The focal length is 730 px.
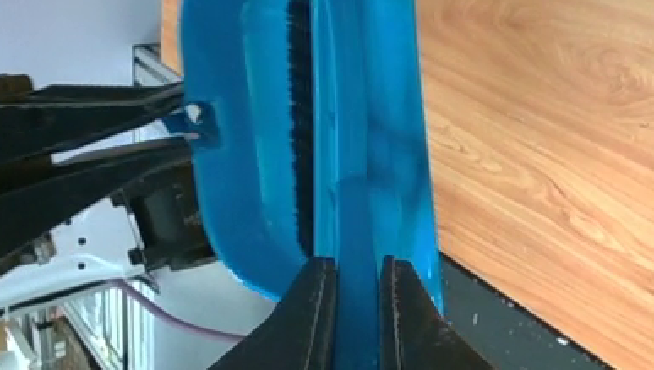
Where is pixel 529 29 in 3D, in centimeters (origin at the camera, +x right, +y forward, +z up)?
(12.0, 42.2, 9.2)

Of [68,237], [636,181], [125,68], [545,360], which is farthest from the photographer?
[125,68]

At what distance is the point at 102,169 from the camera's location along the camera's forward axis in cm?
26.9

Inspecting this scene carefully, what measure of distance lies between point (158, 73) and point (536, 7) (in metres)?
0.51

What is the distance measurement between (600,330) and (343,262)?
33.8 cm

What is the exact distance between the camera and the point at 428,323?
10.1 centimetres

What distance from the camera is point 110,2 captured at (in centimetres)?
82.2

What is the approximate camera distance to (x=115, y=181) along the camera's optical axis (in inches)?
10.74

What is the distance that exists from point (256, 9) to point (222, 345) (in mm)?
626

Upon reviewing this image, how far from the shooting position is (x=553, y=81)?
416 millimetres

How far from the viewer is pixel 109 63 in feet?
2.79

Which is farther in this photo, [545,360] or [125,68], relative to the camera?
[125,68]

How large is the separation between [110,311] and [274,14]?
96.0 centimetres

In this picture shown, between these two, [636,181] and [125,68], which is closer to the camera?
[636,181]

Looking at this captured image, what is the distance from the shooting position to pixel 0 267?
0.25 meters

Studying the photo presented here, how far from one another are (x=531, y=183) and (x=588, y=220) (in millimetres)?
45

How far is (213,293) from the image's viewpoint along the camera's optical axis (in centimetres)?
82.0

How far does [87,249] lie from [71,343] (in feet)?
3.73

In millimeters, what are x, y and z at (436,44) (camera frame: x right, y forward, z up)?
(74, 483, 94)

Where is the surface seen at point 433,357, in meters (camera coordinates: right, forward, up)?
(0.013, 0.089, -0.021)

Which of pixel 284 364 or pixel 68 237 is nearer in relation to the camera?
pixel 284 364

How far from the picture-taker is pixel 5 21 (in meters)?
0.76

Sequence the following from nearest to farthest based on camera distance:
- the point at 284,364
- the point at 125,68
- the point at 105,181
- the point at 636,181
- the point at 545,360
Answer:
the point at 284,364, the point at 105,181, the point at 636,181, the point at 545,360, the point at 125,68
